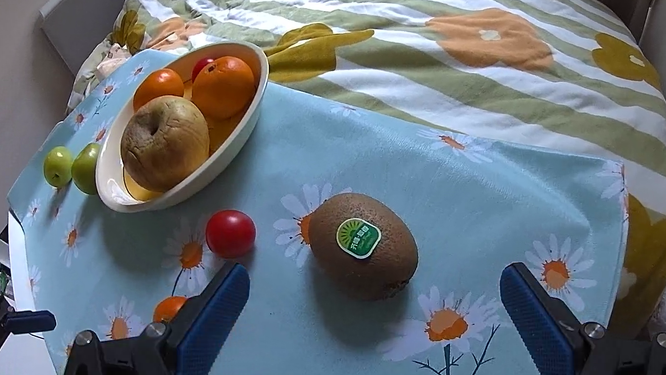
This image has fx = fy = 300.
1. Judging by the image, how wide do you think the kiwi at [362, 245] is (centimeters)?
around 6.2 centimeters
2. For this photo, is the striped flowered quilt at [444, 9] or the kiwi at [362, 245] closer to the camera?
the kiwi
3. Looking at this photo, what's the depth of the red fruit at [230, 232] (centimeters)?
around 16.3 centimeters
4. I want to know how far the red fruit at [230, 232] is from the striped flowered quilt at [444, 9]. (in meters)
around 0.713 meters
